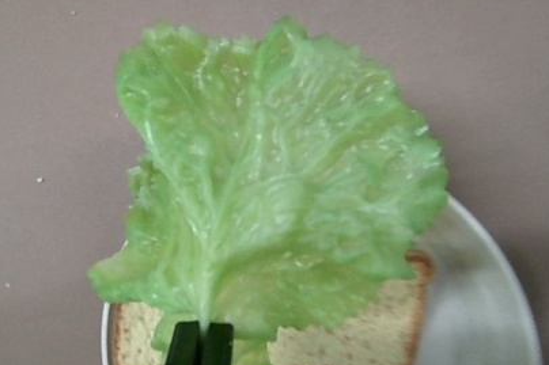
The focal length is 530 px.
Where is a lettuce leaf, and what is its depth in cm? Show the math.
Position in the image: (287, 182)
Edges: (129, 176), (433, 217)
Size in the image = sqrt((433 - 129)^2 + (217 - 176)^2) = 307 px
Physical size: about 9.2 cm
Depth = focal length * physical size / size in the image = 530 * 9.2 / 307 = 15.9 cm
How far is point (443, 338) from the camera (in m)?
0.237
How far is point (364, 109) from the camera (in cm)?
14.9
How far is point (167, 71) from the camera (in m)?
0.153
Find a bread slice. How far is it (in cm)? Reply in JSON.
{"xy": [356, 362], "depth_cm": 23.3}
